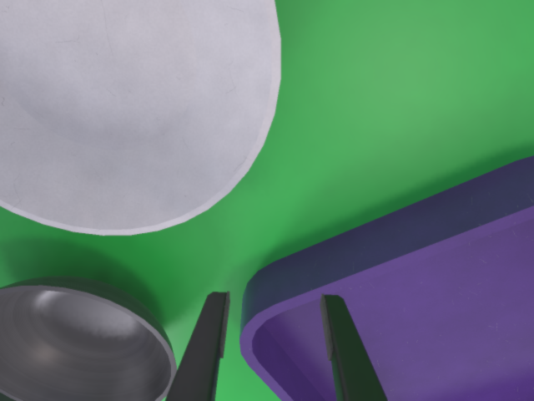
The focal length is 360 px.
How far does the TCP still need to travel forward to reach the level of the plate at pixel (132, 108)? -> 59 mm
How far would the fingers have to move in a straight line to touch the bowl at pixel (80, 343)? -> 169 mm
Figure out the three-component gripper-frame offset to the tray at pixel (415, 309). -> 83 mm to the right / 74 mm down / 61 mm forward
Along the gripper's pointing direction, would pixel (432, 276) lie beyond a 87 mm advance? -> no
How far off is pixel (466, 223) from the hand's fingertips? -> 88 mm
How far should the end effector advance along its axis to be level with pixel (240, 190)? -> 64 mm
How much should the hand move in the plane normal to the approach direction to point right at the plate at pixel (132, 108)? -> 58 mm to the left / 45 mm up
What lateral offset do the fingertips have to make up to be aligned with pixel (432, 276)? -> 87 mm to the right
